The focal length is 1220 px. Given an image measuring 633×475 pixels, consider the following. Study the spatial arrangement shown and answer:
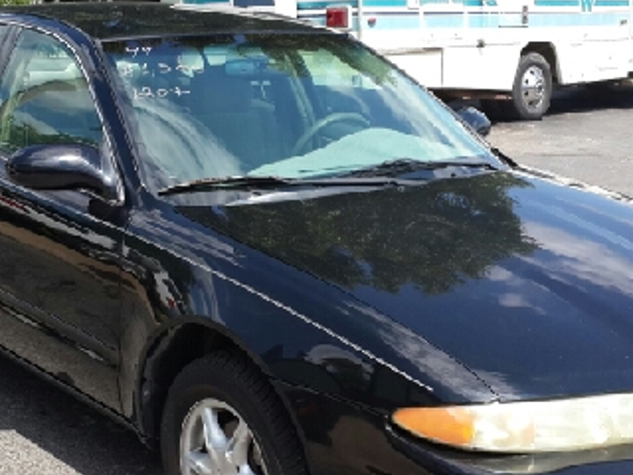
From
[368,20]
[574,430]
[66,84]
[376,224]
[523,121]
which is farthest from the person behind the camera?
[523,121]

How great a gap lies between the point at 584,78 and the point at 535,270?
11.3 meters

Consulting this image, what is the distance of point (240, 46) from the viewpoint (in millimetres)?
4294

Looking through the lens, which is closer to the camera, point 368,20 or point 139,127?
point 139,127

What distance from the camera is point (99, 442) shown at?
4.27m

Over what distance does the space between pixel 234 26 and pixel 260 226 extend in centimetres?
130

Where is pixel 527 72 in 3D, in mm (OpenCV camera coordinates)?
(2336, -1830, 13536)

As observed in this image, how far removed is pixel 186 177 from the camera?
3675 millimetres

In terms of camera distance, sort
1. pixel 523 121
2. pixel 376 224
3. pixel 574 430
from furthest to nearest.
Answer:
pixel 523 121 → pixel 376 224 → pixel 574 430

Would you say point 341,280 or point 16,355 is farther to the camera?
point 16,355

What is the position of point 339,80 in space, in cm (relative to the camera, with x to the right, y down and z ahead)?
(8, -57, 444)

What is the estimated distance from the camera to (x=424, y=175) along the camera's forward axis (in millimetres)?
3995

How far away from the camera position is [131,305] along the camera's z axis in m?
3.50

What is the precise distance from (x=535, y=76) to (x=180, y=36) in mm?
9936

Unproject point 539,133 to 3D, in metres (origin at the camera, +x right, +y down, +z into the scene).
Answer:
(2.37, -1.10, 12.97)

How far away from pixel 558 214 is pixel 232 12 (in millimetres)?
1653

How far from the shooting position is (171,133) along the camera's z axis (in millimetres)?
3809

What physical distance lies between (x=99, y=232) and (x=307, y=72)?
1.11 metres

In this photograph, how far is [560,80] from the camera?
45.6ft

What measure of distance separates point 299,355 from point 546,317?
2.02 feet

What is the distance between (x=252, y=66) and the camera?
4217mm

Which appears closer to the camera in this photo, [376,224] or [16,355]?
[376,224]

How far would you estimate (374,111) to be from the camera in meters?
4.36
